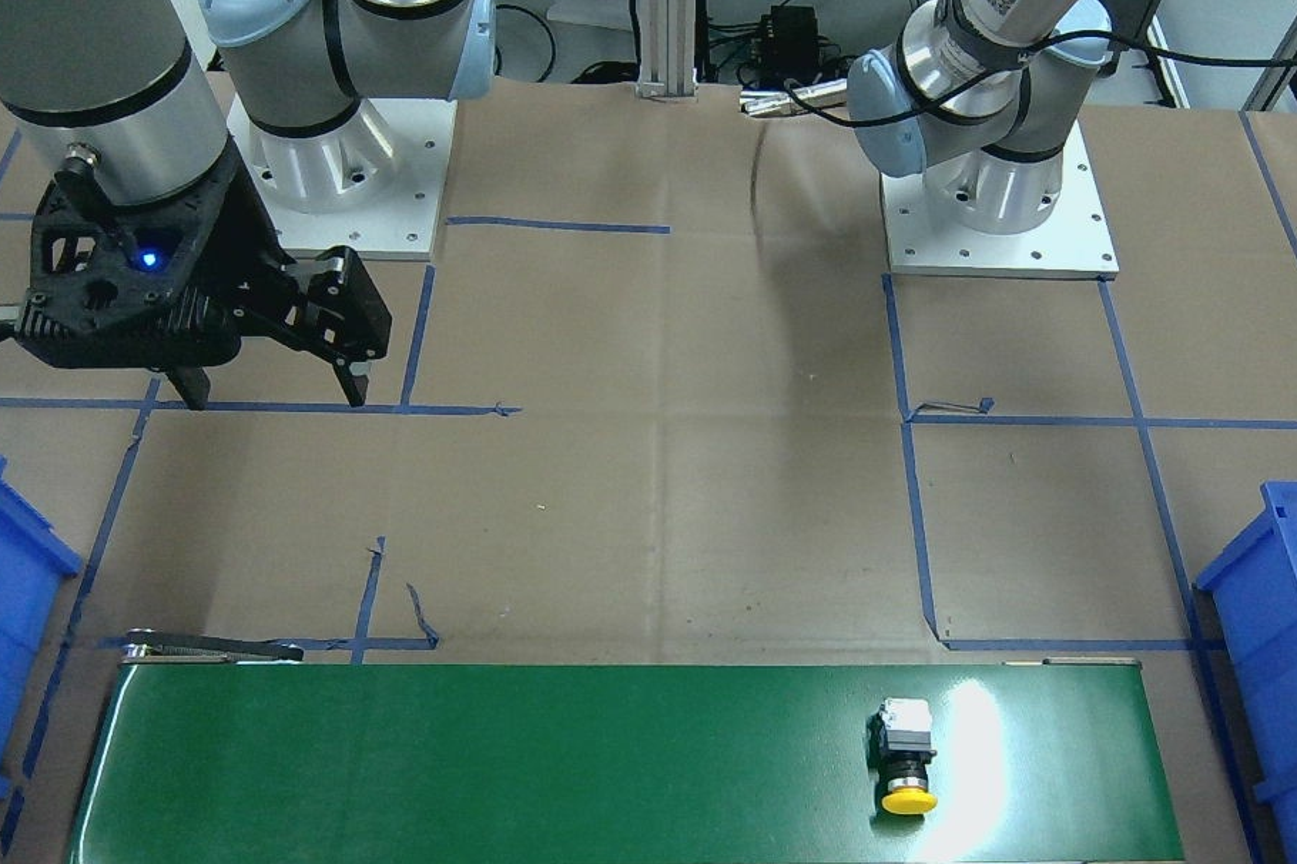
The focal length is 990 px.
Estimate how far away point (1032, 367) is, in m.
1.029
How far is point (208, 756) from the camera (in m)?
0.721
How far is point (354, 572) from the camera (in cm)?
87.2
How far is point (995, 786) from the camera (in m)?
0.740
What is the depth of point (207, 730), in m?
0.731
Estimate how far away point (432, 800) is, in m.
0.717
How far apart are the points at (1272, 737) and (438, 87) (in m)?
0.943
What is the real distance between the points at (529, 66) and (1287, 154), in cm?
166.0
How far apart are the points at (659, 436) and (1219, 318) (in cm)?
62.1
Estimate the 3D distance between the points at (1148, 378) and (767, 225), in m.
0.437
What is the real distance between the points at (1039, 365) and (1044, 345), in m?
0.025
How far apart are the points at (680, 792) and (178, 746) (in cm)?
36.6
